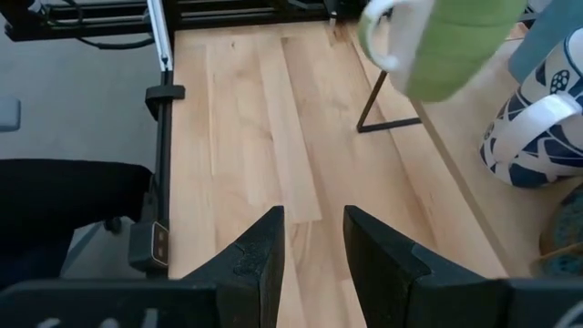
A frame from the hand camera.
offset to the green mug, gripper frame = Right 10 centimetres, up 7 centimetres, forward 13 centimetres
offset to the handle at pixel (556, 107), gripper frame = Right 15 centimetres, up 3 centimetres, forward 8 centimetres
